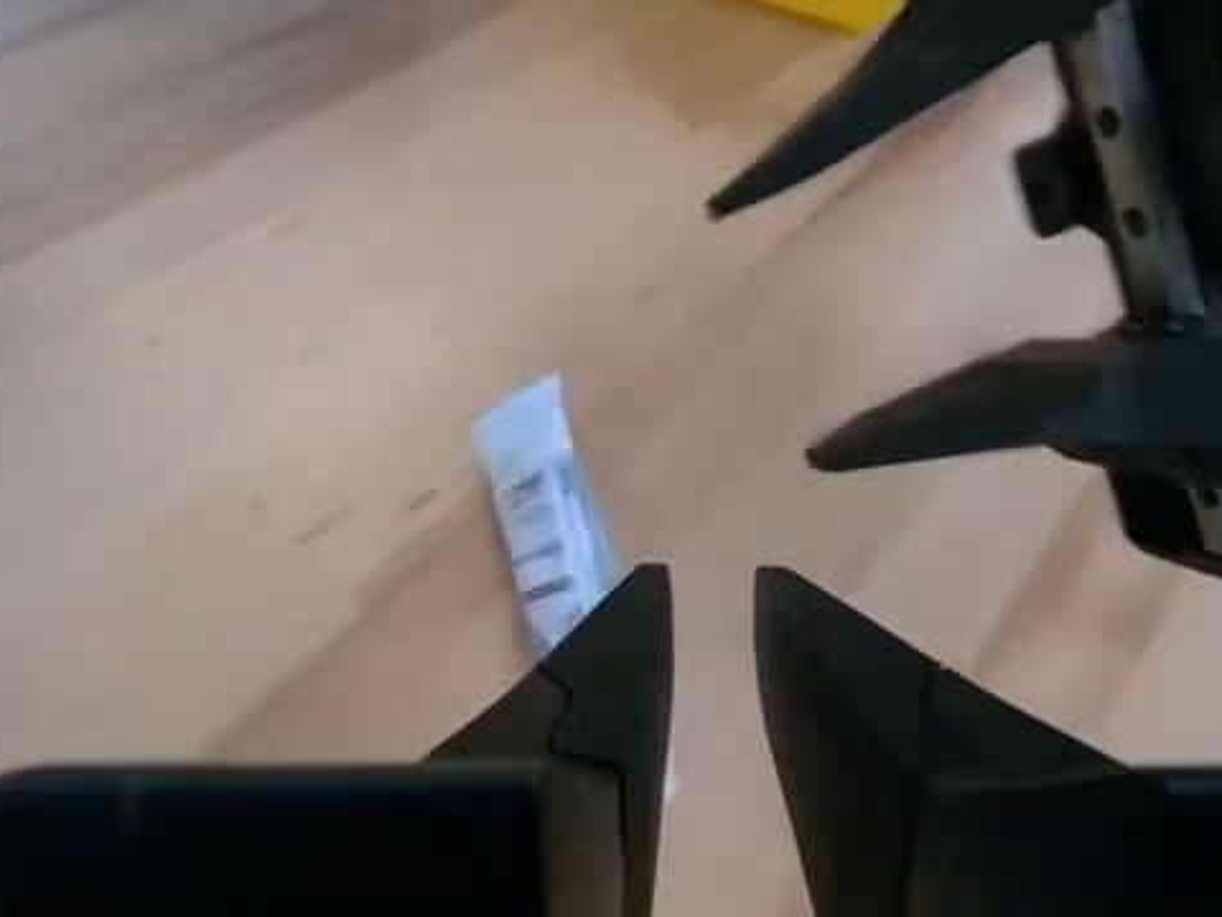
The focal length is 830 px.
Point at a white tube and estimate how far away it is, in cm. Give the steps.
Location: (538, 526)
Edges: (499, 529), (594, 503)
Size in pixels = √((594 - 499)² + (529 - 503)²) = 98 px
True size ≈ 2.6 cm
Depth = focal length × true size / size in pixels = 830 × 2.6 / 98 = 22.0 cm
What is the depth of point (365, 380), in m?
0.207
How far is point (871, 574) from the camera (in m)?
0.246
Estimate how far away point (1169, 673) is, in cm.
27.8
